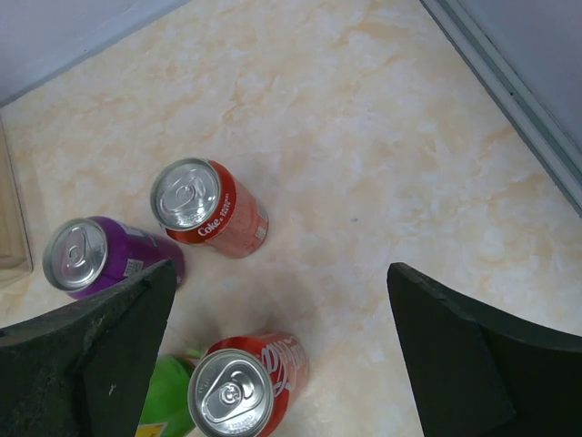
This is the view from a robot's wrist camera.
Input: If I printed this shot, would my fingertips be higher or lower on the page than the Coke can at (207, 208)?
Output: lower
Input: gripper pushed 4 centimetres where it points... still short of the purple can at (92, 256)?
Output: yes
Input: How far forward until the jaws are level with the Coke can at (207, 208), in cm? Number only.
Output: 8.5
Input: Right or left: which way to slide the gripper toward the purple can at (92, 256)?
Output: left
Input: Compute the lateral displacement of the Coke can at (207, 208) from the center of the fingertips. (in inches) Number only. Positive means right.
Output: -2.1
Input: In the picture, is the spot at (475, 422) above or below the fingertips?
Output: below
